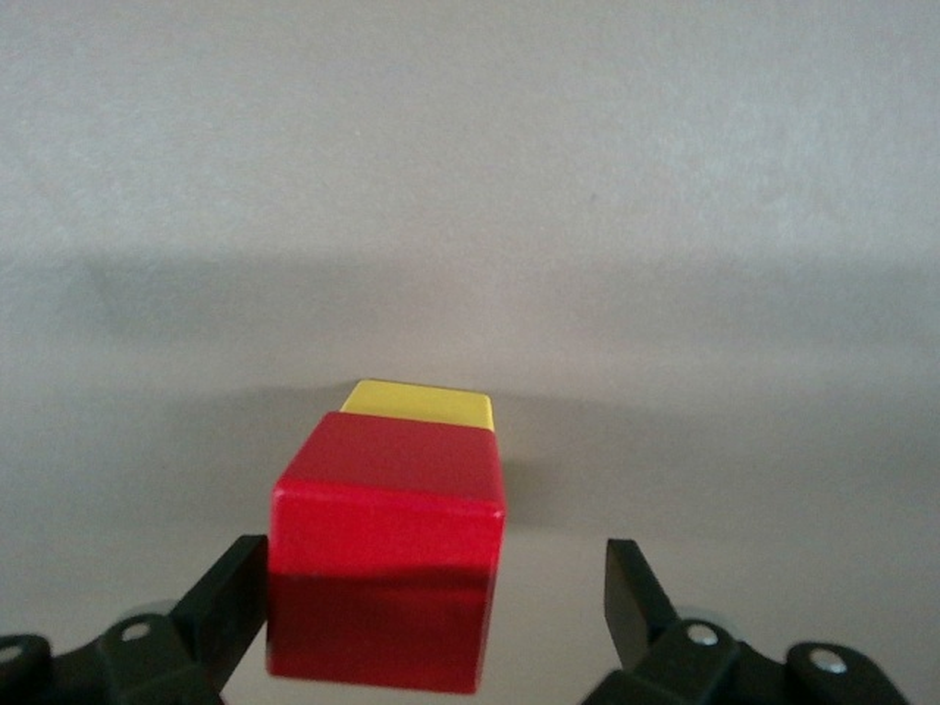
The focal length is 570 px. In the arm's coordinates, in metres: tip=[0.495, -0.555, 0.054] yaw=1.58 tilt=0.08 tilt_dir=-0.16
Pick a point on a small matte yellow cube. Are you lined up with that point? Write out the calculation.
Small matte yellow cube: at (420, 403)
Spot straight below the gripper: (438, 573)
Error right in the image: about -0.008 m
Error up in the image: about 0.041 m
Image right, in the arm's axes = (cos(yaw), sin(yaw)) = (cos(1.58), sin(1.58)) = (-0.009, 1.000)
Image up, in the arm's axes = (-sin(yaw), cos(yaw)) = (-1.000, -0.009)
Move = error right * image right + error up * image up = -0.008 * (-0.009, 1.000) + 0.041 * (-1.000, -0.009) = (-0.041, -0.008) m
New position = tip + move = (0.495, -0.555) + (-0.041, -0.008) = (0.454, -0.563) m
Distance to move = sqrt((-0.041)^2 + (-0.008)^2) = 0.042 m
Lined up (within 0.02 m)? 0.042 >= 0.02, so no
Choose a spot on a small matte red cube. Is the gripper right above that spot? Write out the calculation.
Small matte red cube: at (388, 567)
Spot straight below the gripper: (438, 573)
Error right in the image: about -0.008 m
Error up in the image: about 0.020 m
Image right, in the arm's axes = (cos(yaw), sin(yaw)) = (cos(1.58), sin(1.58)) = (-0.009, 1.000)
Image up, in the arm's axes = (-sin(yaw), cos(yaw)) = (-1.000, -0.009)
Move = error right * image right + error up * image up = -0.008 * (-0.009, 1.000) + 0.020 * (-1.000, -0.009) = (-0.020, -0.008) m
New position = tip + move = (0.495, -0.555) + (-0.020, -0.008) = (0.475, -0.563) m
Distance to move = sqrt((-0.020)^2 + (-0.008)^2) = 0.022 m
Lined up (within 0.02 m)? 0.022 >= 0.02, so no
